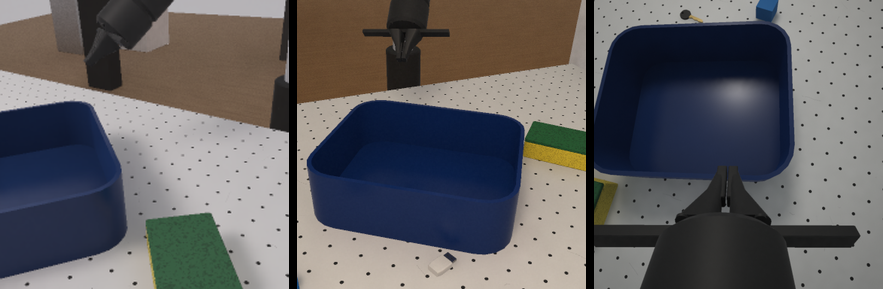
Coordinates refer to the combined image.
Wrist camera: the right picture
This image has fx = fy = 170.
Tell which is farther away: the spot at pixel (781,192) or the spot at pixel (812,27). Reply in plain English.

The spot at pixel (812,27), it's more distant.

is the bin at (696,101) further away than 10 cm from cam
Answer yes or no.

yes

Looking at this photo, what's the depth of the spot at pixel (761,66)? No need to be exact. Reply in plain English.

Estimated at 31 cm.

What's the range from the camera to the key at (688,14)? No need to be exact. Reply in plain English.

It's 35 cm away.

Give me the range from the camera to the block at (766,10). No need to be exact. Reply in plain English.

Roughly 32 cm from the viewpoint.

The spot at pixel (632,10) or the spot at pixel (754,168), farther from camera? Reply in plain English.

The spot at pixel (632,10) is farther.

